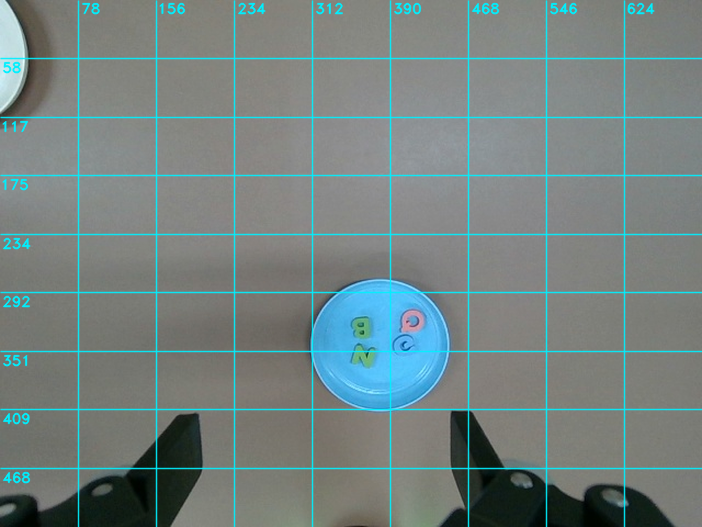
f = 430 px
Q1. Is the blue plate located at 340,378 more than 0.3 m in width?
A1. nope

